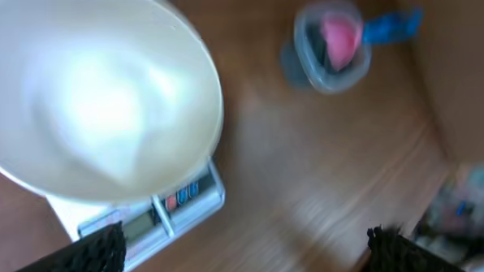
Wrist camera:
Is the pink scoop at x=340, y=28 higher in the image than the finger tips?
yes
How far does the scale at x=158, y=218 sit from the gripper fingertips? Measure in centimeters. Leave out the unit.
20.4
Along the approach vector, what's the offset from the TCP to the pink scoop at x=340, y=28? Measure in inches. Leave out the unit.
15.0
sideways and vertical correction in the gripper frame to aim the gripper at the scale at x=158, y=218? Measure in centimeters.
9.7 to the left, then 11.3 down
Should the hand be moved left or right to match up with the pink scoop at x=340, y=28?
right
